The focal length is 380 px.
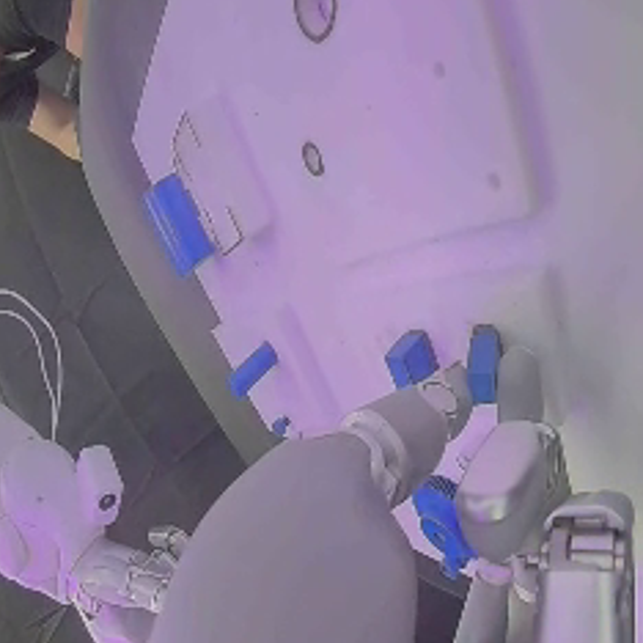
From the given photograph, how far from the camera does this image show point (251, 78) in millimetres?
184

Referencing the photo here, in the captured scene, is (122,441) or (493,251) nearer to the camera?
(493,251)

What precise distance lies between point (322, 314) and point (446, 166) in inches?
4.73

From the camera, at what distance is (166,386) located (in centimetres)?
123.7

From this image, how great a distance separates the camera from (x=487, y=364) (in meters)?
0.123

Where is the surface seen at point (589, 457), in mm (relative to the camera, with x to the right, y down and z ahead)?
(107, 40, 118)

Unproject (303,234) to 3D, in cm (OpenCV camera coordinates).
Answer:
(-1.0, -3.7, 20.4)

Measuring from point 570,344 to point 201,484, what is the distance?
133.9 centimetres

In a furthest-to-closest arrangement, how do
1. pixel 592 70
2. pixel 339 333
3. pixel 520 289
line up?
pixel 339 333
pixel 520 289
pixel 592 70

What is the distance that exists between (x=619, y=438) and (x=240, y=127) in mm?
221

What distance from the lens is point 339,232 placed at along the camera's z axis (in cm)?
17.7

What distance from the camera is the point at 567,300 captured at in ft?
0.341

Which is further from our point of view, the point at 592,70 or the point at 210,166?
the point at 210,166

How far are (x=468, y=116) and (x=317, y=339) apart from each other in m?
0.157

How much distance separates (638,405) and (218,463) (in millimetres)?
1351

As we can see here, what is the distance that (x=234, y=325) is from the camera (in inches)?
13.70

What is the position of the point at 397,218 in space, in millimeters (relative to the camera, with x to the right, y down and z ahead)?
(28, -33, 145)

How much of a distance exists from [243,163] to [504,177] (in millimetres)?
153

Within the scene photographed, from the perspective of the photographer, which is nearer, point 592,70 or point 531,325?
point 592,70

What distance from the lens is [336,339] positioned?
225mm

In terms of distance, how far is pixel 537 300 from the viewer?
110 millimetres

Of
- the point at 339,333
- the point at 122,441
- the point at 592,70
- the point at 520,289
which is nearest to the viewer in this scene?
the point at 592,70

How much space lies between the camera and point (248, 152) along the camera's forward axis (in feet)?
0.698
